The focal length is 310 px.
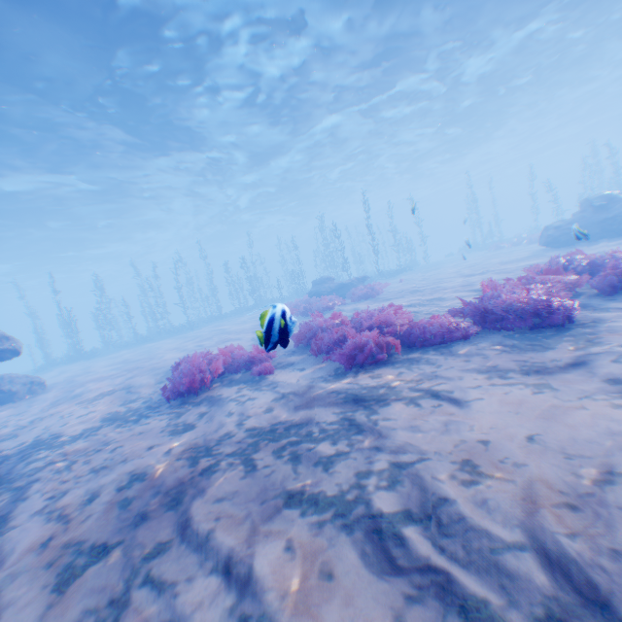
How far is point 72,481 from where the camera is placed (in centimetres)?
400

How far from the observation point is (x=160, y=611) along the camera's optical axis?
1999mm

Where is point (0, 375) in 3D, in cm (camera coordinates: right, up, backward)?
(-1303, -271, -1305)

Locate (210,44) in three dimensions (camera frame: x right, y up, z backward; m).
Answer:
(-4.40, 11.67, -13.61)

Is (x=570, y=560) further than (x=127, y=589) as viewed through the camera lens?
No

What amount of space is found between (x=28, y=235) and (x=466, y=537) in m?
41.2

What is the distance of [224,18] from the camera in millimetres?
12578

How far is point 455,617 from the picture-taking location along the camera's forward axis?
4.94 ft

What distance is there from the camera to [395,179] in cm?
4562

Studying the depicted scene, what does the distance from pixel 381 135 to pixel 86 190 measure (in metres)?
25.1

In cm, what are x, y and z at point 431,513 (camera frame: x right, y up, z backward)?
(82, -137, -211)

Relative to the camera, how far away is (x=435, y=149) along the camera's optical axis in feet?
120

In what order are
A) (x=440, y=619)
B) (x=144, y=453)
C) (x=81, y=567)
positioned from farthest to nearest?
(x=144, y=453) → (x=81, y=567) → (x=440, y=619)

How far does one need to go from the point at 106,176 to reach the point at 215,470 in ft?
87.2

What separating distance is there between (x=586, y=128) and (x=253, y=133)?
51821 mm

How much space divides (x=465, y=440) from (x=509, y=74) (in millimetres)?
30924

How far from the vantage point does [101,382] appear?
37.2 feet

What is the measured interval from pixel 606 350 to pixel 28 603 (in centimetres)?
611

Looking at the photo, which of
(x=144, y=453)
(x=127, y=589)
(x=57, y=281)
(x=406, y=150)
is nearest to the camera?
(x=127, y=589)

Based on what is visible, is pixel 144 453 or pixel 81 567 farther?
pixel 144 453

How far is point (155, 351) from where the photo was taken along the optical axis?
1736 centimetres

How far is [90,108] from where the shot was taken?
613 inches

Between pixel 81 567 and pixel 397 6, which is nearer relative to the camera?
pixel 81 567
